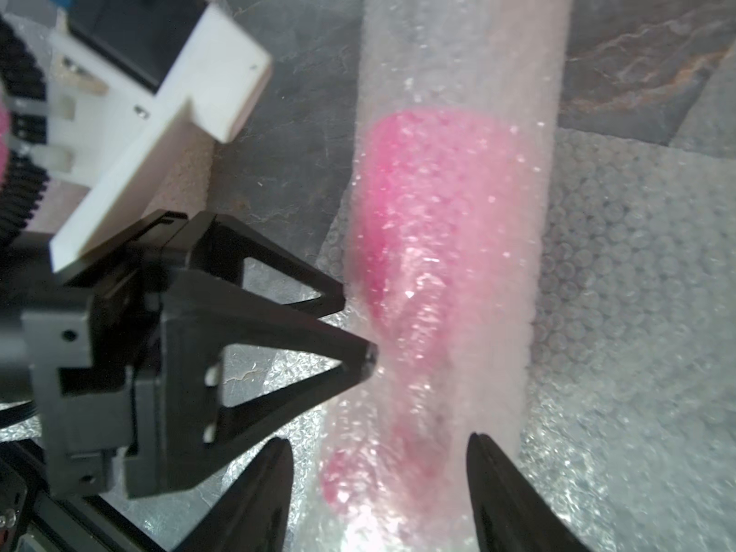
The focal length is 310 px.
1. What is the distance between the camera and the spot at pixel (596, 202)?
~17.6 centimetres.
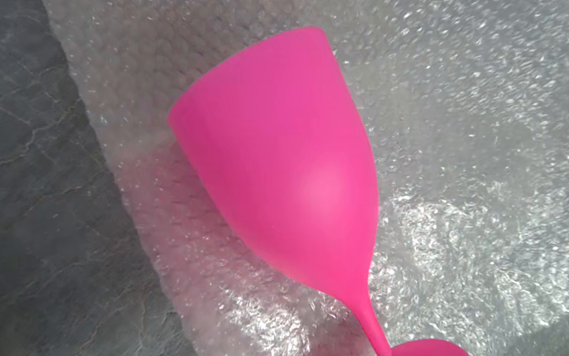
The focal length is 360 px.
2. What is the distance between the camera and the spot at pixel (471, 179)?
~22.4 centimetres.
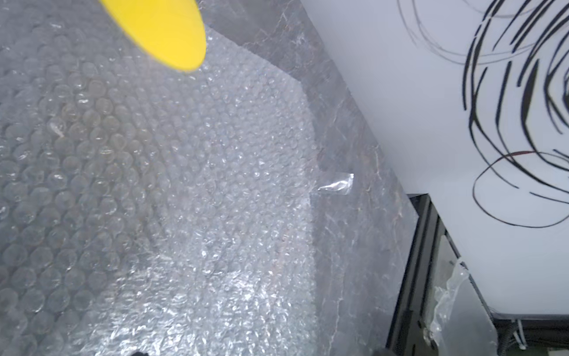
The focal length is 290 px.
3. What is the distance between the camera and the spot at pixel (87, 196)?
~14.5 centimetres.
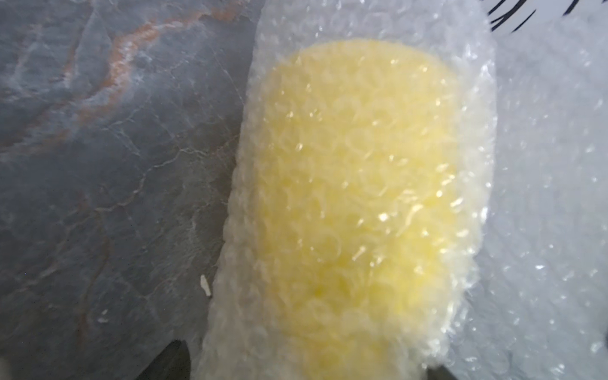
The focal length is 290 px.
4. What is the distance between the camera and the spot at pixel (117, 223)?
~9.1 centimetres.
